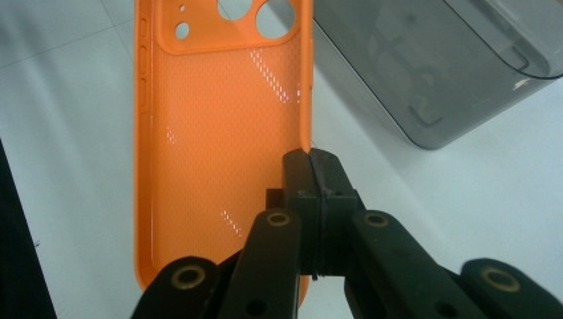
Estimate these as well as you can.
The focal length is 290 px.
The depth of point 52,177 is 20.4 centimeters.
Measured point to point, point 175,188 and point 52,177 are 14.1 centimeters apart.
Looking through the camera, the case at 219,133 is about 12.1 centimeters away.
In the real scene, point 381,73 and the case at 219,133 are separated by 15.1 centimeters, point to point.
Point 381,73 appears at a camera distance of 21.8 centimeters.
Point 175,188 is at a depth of 12.6 centimeters.
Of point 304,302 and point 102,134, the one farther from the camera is point 102,134.
